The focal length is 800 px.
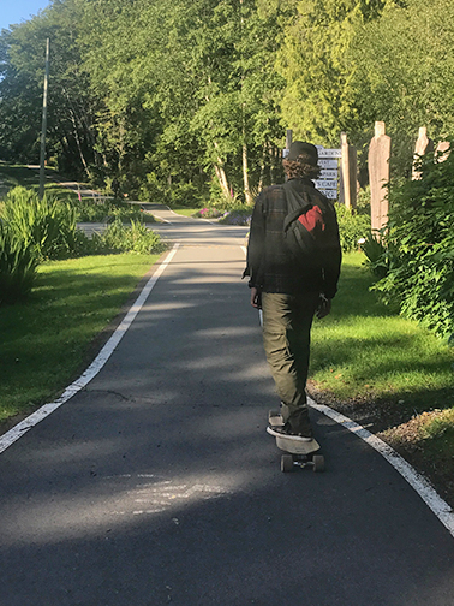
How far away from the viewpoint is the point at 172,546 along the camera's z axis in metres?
4.26

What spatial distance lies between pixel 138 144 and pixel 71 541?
59561 millimetres

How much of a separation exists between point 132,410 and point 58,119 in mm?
69284

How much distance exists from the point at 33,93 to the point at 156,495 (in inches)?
2785

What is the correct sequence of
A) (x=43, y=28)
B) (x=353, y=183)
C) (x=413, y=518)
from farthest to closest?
(x=43, y=28) → (x=353, y=183) → (x=413, y=518)

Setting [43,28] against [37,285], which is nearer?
[37,285]

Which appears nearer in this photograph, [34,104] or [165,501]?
[165,501]

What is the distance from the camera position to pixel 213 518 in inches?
181

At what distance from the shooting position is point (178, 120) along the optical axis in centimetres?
4762

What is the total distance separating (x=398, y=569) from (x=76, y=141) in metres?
71.9

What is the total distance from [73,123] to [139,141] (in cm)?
1336

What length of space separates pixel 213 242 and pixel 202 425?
740 inches

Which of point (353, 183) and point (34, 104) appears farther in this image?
point (34, 104)

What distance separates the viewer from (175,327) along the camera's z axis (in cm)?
1054

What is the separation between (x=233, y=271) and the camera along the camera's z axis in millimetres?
16801

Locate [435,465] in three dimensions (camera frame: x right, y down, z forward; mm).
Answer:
(1415, 1098, 5521)

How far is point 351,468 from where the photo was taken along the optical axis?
5.43 meters

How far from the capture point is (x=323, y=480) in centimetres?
521

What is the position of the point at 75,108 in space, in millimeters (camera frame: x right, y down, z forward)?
(-13151, -16769, 68749)

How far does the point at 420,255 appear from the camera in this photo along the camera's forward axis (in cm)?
1019

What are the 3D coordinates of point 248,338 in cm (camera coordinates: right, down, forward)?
(26, 42, 981)

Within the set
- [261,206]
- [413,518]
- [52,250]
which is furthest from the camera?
[52,250]

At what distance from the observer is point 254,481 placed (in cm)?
516
